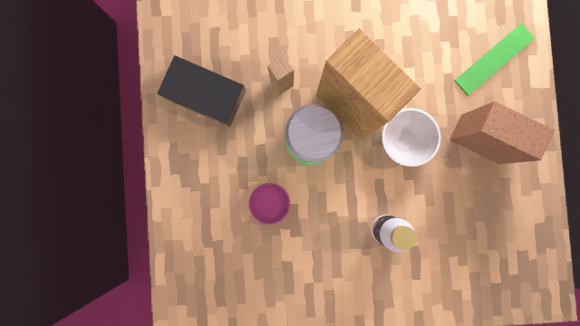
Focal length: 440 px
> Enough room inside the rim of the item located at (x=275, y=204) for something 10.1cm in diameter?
no
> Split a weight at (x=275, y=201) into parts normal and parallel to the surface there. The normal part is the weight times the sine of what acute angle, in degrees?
90
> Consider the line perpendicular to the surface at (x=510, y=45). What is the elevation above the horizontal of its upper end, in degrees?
90
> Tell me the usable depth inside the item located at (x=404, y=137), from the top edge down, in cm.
4.0
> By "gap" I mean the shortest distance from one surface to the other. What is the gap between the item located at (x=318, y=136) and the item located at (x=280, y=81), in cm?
4.6
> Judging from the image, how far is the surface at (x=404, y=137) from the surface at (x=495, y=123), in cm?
13.8
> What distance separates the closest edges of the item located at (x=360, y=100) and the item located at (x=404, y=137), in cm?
0.5
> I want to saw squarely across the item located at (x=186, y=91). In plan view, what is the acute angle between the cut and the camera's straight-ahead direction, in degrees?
23
